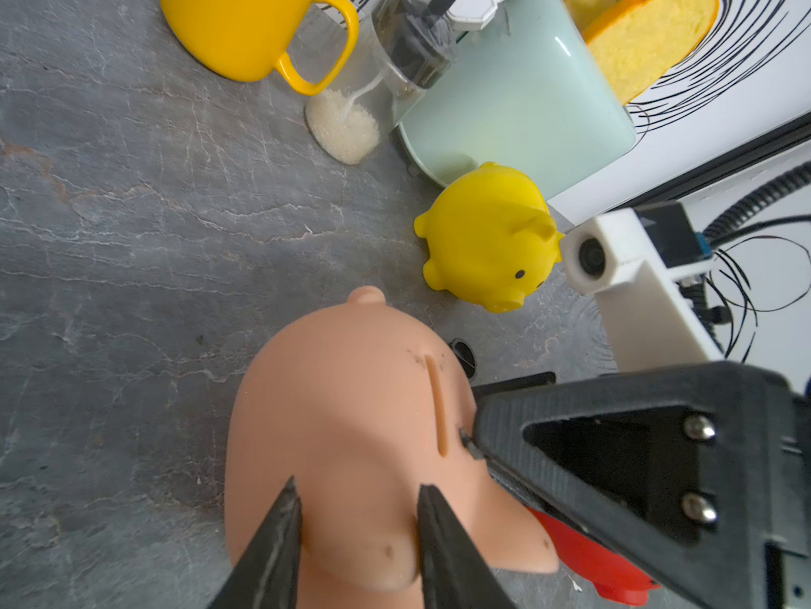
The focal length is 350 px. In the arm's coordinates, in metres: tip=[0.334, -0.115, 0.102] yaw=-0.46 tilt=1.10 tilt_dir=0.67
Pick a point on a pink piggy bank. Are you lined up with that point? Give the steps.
Pink piggy bank: at (347, 415)
Where the gripper would land if lowered vertically: (358, 497)
Error right in the picture ≈ 0.000 m
Error up in the picture ≈ 0.021 m
Picture right, in the arm's axes = (cos(yaw), sin(yaw)) = (cos(-0.46), sin(-0.46)) = (0.896, -0.444)
Picture up, in the arm's axes = (-sin(yaw), cos(yaw)) = (0.444, 0.896)
Move = error right × picture right + error up × picture up = 0.000 × (0.896, -0.444) + 0.021 × (0.444, 0.896) = (0.009, 0.019) m
Target = tip + move = (0.334, -0.115) + (0.009, 0.019) = (0.343, -0.096) m
Length of the move = √(0.009² + 0.019²) = 0.021 m
Lined up (within 0.02 m)? 0.021 ≥ 0.02, so no
